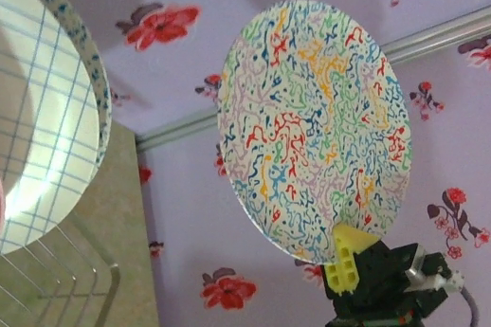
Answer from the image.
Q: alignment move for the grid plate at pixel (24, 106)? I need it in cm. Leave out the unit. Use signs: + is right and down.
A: -14.8, 0.0
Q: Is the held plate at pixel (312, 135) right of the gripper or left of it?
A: right
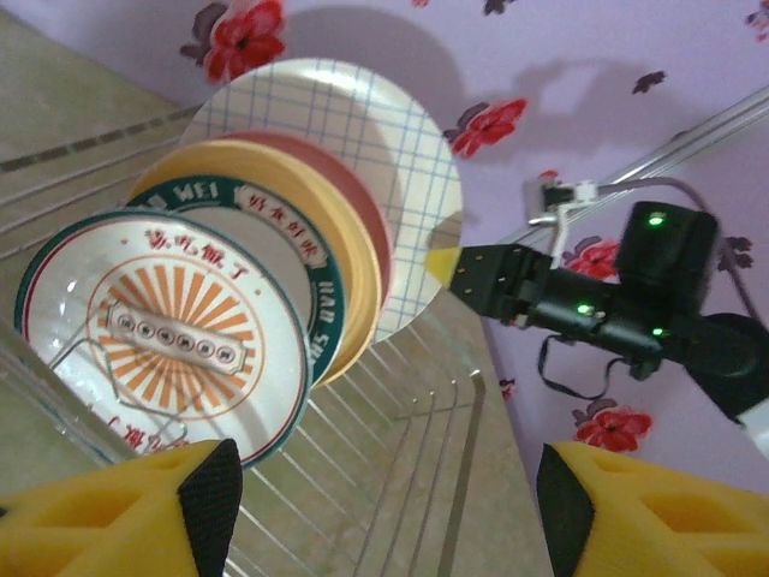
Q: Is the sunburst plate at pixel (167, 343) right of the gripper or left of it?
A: left
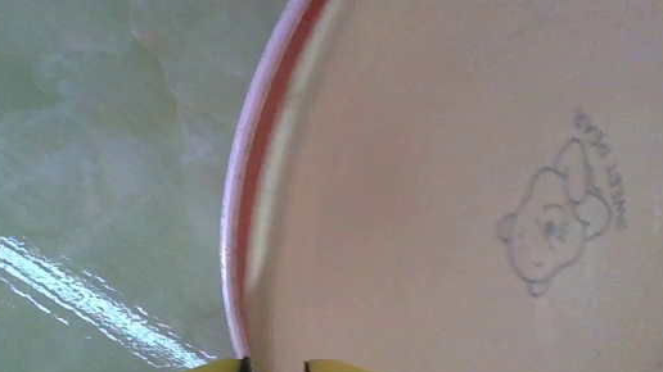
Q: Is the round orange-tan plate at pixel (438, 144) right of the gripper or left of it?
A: right
